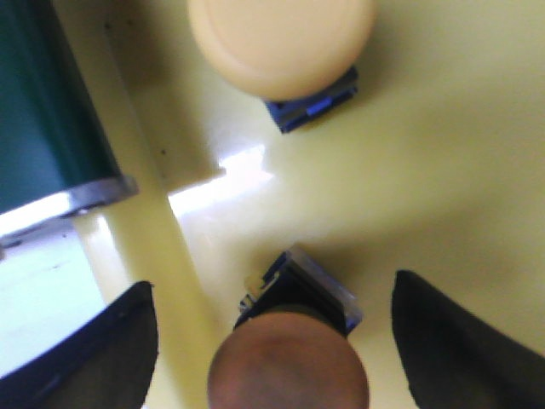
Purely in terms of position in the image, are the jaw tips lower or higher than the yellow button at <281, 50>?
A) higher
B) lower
B
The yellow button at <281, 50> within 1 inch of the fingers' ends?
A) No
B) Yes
A
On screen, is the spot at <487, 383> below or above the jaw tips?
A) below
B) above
A
